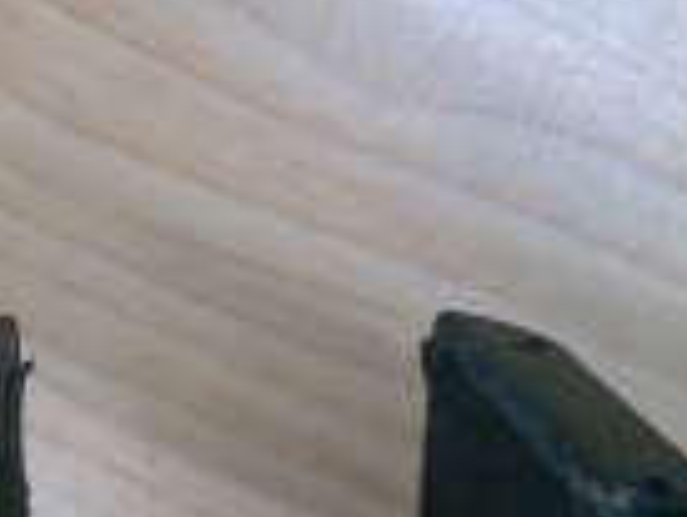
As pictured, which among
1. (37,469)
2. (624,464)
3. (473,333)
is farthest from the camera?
(37,469)

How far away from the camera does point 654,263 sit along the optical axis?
0.486 ft

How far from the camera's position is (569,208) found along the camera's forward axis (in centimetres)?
14.8

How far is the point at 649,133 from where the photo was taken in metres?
0.149

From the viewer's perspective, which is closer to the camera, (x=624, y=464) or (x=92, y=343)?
(x=624, y=464)

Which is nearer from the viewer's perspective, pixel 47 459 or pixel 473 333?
pixel 473 333

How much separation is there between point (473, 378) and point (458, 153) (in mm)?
60

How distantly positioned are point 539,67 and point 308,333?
0.045 m

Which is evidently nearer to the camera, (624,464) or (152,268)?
(624,464)

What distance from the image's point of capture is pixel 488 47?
0.488 feet

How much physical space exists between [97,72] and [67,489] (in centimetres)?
5.6

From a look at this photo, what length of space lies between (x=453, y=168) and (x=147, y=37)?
44mm

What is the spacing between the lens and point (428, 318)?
145 mm

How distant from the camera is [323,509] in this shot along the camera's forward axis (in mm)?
143

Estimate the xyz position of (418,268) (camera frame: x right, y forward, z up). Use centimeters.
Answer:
(0.9, 14.6, -0.1)

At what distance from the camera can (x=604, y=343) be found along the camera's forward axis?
0.483 feet

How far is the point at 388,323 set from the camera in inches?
5.71

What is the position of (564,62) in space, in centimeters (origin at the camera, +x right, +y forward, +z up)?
(2.7, 14.9, 2.5)

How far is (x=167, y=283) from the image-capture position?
14.3cm

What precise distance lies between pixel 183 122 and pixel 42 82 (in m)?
0.020

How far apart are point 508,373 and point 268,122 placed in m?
0.066

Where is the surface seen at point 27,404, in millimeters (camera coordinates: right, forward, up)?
(-42, 140, -19)

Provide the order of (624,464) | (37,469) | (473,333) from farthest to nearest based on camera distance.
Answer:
1. (37,469)
2. (473,333)
3. (624,464)
